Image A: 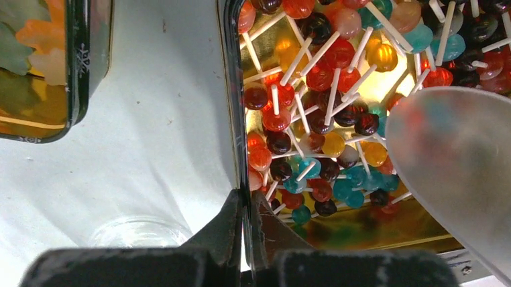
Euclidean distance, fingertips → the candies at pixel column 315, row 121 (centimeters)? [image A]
5.9 cm
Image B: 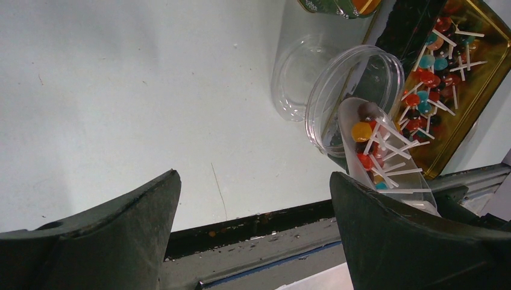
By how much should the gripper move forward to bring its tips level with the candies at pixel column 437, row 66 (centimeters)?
16.8 cm
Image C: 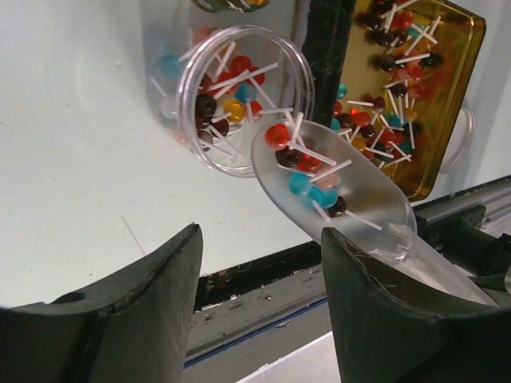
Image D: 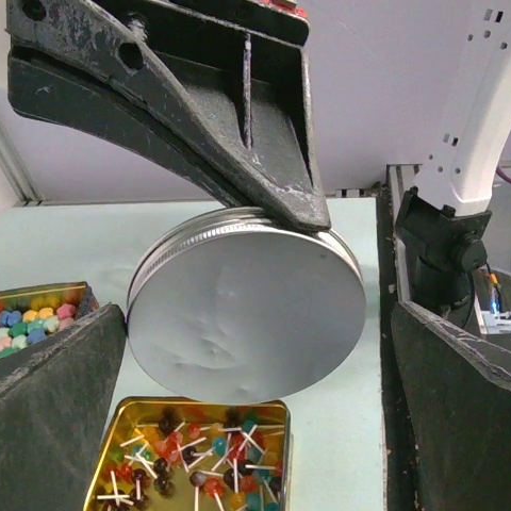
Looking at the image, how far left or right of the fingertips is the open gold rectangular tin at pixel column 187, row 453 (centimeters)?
7.3 cm to the left
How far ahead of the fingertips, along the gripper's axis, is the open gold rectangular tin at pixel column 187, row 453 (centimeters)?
5.4 cm
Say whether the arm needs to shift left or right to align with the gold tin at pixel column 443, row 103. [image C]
right
